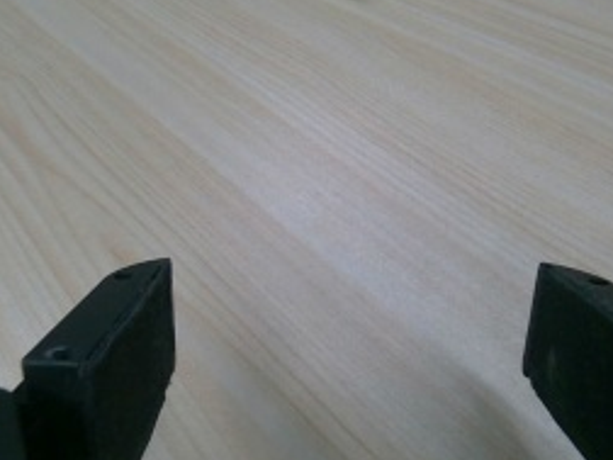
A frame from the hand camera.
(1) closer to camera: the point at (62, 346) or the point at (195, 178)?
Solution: The point at (62, 346)
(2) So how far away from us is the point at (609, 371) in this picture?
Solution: Approximately 2.9 in
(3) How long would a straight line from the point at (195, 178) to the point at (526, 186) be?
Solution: Approximately 3.8 in
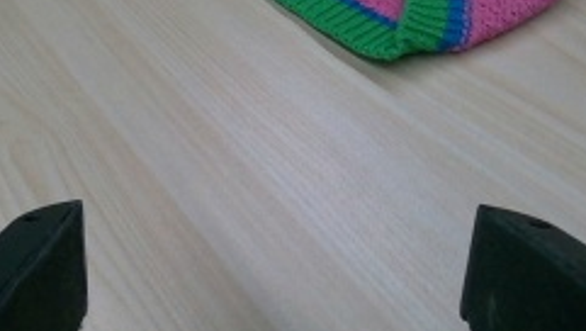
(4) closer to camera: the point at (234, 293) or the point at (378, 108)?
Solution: The point at (234, 293)
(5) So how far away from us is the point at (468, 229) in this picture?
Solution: Approximately 6.7 in
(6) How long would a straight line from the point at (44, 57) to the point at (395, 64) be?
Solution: Approximately 5.9 in
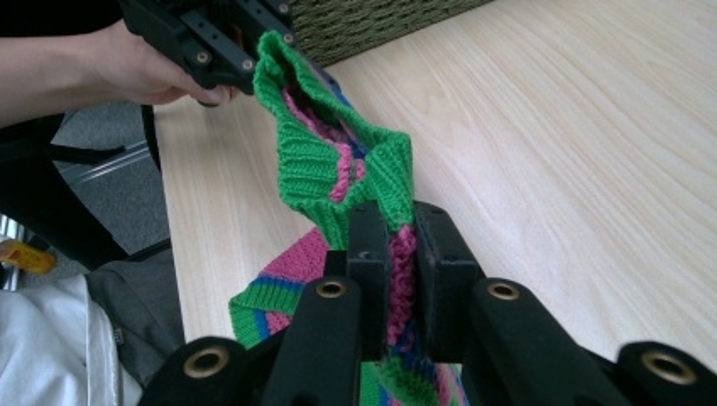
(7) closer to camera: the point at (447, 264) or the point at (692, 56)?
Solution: The point at (447, 264)
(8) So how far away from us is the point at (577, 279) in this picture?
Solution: Approximately 9.0 in
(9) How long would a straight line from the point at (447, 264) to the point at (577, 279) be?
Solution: Approximately 7.9 in
